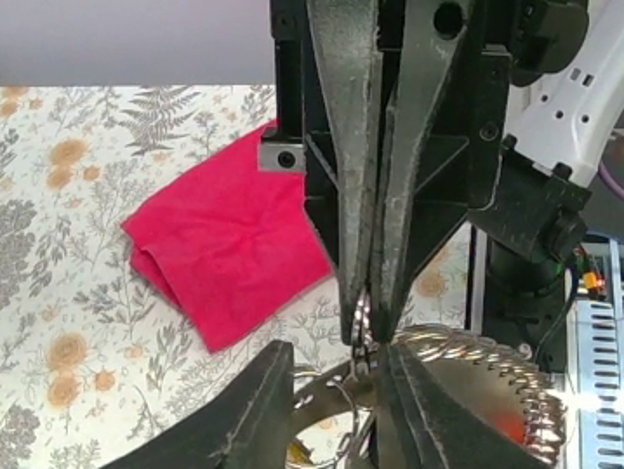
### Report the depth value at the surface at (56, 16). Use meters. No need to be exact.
0.87

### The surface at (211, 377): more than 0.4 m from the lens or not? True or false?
true

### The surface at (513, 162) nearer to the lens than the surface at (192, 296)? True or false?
true

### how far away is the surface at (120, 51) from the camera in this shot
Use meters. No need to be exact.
0.90

